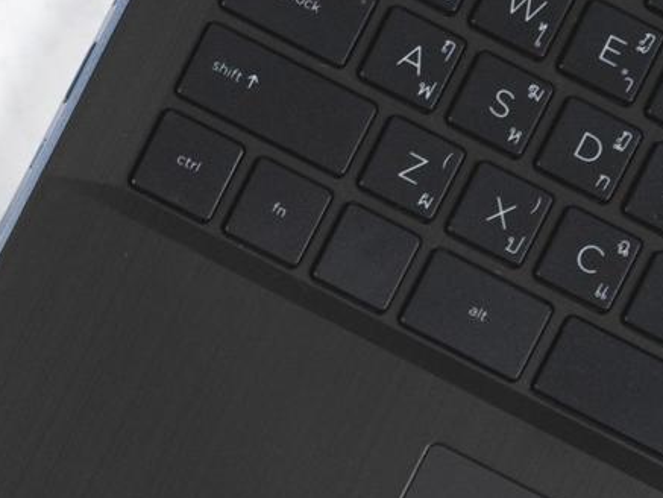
Input: Camera distance of the black key near [276, 99] in centimetres? Tell me briefly.
Output: Maybe 40.5 cm.
Input: Estimate the distance between the camera and the surface at [630, 184]. In centimetres, please. Tell me briefly.
Output: Roughly 40.9 cm.
Input: Range to the surface at [422, 290] in centimetres? Tell me briefly.
Output: 40.8 cm.
